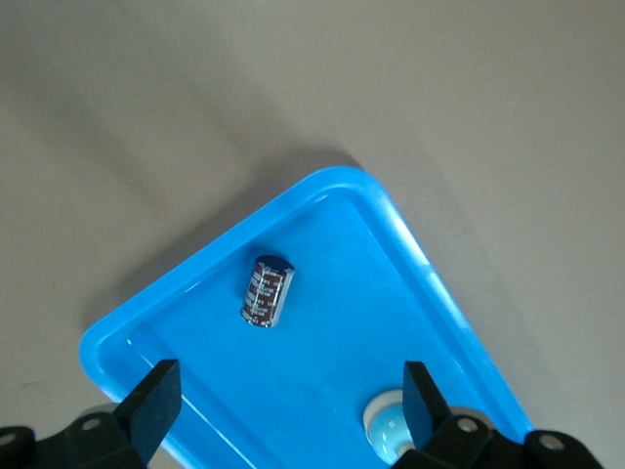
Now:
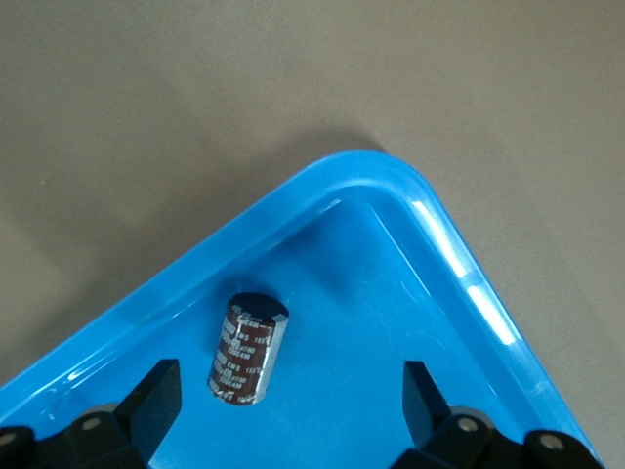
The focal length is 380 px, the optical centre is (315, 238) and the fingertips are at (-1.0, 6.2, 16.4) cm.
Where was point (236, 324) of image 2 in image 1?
[261, 274]
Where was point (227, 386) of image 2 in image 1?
[254, 314]
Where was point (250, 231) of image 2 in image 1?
[271, 215]
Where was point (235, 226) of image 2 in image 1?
[262, 212]
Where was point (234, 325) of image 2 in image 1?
[260, 274]
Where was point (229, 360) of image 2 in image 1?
[256, 297]
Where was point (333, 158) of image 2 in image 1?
[323, 171]
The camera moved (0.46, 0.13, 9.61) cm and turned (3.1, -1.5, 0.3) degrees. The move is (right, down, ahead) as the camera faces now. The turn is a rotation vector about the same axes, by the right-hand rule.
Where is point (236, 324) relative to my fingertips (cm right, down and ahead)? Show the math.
Match in image 1: (261, 274)
Lens distortion: small
With the camera's turn undone = (261, 274) rotated by (-3.1, 1.5, -0.3) degrees = (271, 295)
Disparity in x = 271 - 236 = 35 px
Pixels from centre = 271 - 315 = -44 px
Depth = (focal length × move right - pixels from centre × move ahead) / disparity = (380 × 0.46 - (-44) × 9.61) / 35 = (174.8 - (-422.84)) / 35 = 597.64 / 35 = 17.1 cm
Right of the camera = (x - centre x) × depth / focal length = (236 - 315) × 17.1 / 380 = -3.6 cm
Down from the camera = (y - centre y) × depth / focal length = (324 - 238) × 17.1 / 380 = 3.9 cm
From the fingertips = (right, down, depth) - fingertips = (-3.6, 3.9, 17.1) - (-1.0, 6.2, 16.4) = (-2.6, -2.3, 0.7) cm
Between the fingers? no
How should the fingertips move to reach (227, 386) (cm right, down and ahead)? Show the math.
Match in image 1: (254, 314)
Lens distortion: small
With the camera's turn undone = (254, 314) rotated by (-3.1, 1.5, -0.3) degrees = (264, 336)
Disparity in y = 336 - 386 = -50 px
Pixels from centre = 336 - 238 = 98 px
Depth = (focal length × move down - pixels from centre × move ahead) / disparity = (380 × 0.13 - 98 × 9.61) / (-50) = (49.4 - 941.78) / (-50) = -892.38 / (-50) = 17.8 cm
Right of the camera = (x - centre x) × depth / focal length = (227 - 315) × 17.8 / 380 = -4.1 cm
Down from the camera = (y - centre y) × depth / focal length = (386 - 238) × 17.8 / 380 = 6.9 cm
From the fingertips = (right, down, depth) - fingertips = (-4.1, 6.9, 17.8) - (-1.0, 6.2, 16.4) = (-3.1, 0.7, 1.4) cm
Between the fingers? maybe
